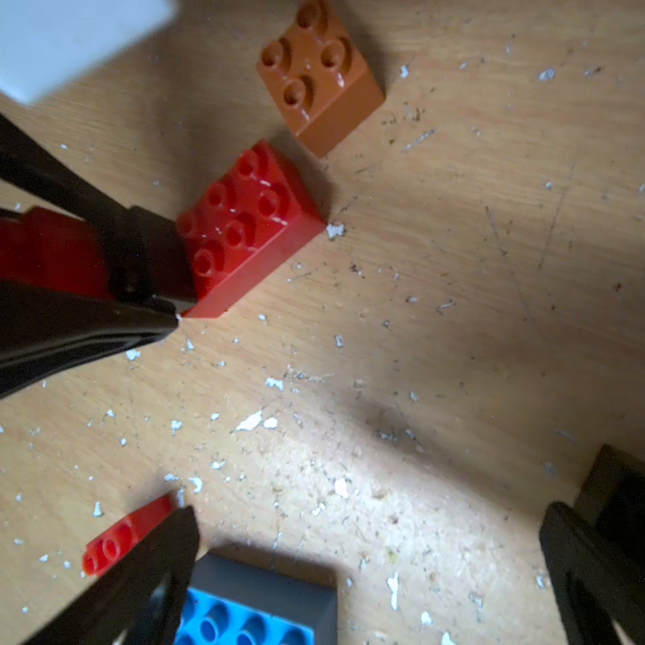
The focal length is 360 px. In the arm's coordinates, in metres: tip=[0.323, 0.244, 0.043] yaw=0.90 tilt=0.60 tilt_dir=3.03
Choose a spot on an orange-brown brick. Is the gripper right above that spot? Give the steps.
Orange-brown brick: at (312, 68)
Going straight down, the gripper lands at: (396, 475)
Error right in the picture ≈ -0.024 m
Error up in the picture ≈ 0.129 m
Picture right, in the arm's axes = (cos(yaw), sin(yaw)) = (cos(0.90), sin(0.90)) = (0.622, 0.783)
Picture up, in the arm's axes = (-sin(yaw), cos(yaw)) = (-0.783, 0.622)
Move = error right * picture right + error up * picture up = -0.024 * (0.622, 0.783) + 0.129 * (-0.783, 0.622) = (-0.116, 0.061) m
New position = tip + move = (0.323, 0.244) + (-0.116, 0.061) = (0.207, 0.305) m
Length of the move = sqrt((-0.116)^2 + 0.061^2) = 0.131 m
Lined up (within 0.02 m)? 0.131 >= 0.02, so no
